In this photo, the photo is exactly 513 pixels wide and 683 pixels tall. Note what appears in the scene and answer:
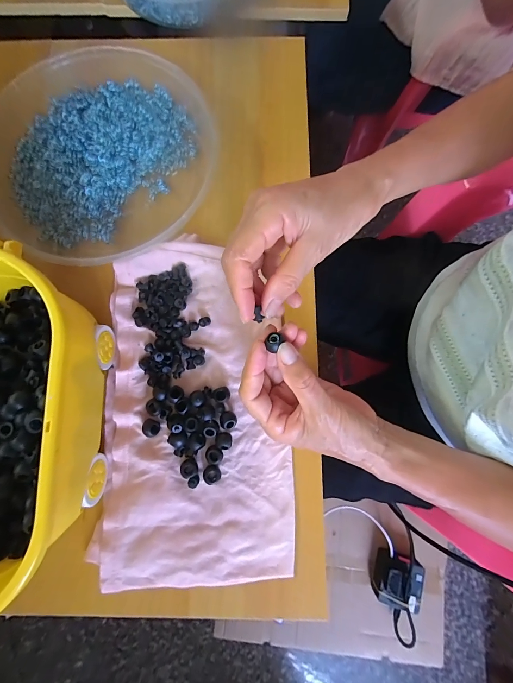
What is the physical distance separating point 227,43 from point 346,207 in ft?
1.021

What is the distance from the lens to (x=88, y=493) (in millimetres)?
247

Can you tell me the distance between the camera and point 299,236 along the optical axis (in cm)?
20.7

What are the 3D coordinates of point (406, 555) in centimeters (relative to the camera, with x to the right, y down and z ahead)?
(27.9, 40.0, 61.9)

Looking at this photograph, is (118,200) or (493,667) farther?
(493,667)

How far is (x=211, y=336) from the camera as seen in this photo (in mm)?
293

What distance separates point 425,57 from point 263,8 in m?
0.274

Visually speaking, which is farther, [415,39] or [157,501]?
[415,39]

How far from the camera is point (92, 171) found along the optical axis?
29.4 cm

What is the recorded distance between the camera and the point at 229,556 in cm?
27.0

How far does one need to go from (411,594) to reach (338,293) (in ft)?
1.821

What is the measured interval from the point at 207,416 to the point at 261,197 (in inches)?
7.33

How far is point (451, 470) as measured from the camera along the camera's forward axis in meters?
0.282

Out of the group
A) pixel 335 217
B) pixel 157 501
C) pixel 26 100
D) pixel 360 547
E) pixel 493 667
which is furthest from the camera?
pixel 493 667

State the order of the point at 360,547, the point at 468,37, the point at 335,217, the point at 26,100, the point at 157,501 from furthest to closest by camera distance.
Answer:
the point at 360,547 > the point at 468,37 > the point at 26,100 > the point at 157,501 > the point at 335,217

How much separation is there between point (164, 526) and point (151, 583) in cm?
4.6

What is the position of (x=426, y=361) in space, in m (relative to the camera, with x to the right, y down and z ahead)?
(0.191, 0.021, 0.361)

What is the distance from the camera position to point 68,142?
0.975ft

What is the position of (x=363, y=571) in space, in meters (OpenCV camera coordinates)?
(0.202, 0.439, 0.627)

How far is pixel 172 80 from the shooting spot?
0.300 metres

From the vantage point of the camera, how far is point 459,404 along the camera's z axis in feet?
1.132

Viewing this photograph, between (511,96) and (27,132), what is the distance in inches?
18.30

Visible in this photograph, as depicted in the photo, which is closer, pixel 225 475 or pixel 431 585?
pixel 225 475
